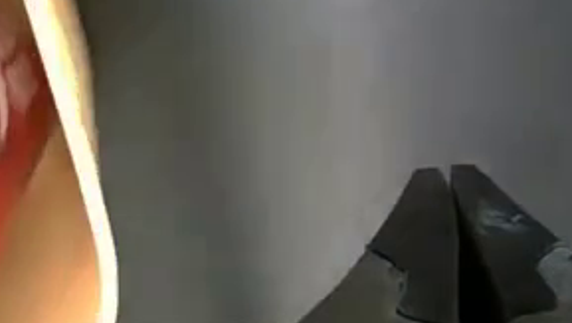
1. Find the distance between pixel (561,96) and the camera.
From the viewpoint of this photo, pixel (561,96) is 26.2 centimetres away.
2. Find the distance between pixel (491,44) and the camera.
From the viewpoint of this photo, pixel (491,44) is 24.9 centimetres away.
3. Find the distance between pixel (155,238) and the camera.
From the viewpoint of this photo, pixel (155,238) is 25.4 centimetres away.
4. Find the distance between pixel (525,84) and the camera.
From the viewpoint of this photo, pixel (525,84) is 25.7 centimetres away.
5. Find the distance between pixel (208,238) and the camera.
From the viewpoint of this photo, pixel (208,238) is 25.8 centimetres away.
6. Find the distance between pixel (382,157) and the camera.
From the viewpoint of this photo, pixel (382,157) is 25.9 centimetres away.
